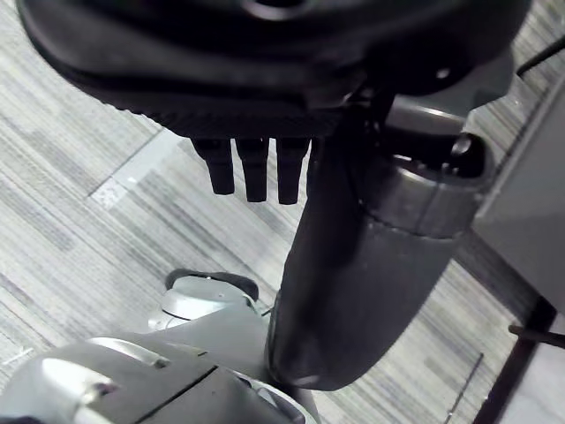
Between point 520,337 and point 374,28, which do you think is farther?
point 520,337

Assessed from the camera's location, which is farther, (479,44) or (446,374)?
(446,374)

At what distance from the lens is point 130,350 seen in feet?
0.350

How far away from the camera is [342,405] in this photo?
23.42 inches

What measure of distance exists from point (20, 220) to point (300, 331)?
2.177 ft

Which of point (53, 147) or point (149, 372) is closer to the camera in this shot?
point (149, 372)

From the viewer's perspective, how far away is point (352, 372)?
0.086 meters

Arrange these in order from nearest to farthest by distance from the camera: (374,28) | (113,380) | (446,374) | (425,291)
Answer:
(374,28), (425,291), (113,380), (446,374)

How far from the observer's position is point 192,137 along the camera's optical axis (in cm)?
8.0

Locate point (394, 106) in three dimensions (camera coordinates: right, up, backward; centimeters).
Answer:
(1.7, 2.0, -4.7)

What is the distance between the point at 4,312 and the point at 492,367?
3.483ft

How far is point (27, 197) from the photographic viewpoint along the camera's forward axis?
501mm

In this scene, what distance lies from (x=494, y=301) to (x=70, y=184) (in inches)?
39.59

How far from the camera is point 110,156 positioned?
0.532 metres

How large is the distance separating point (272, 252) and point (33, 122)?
0.528 metres

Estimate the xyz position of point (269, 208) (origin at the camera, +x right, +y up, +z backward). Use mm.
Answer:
(-57, 30, -591)

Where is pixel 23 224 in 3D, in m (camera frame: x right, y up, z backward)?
(-0.509, -0.004, -0.497)

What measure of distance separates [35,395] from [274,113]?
0.346 feet

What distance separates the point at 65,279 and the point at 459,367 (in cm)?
88.0

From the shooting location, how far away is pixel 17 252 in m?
0.493

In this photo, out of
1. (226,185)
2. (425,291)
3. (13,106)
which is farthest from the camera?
(13,106)

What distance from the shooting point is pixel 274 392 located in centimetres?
11.8

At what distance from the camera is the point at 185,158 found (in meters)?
0.562
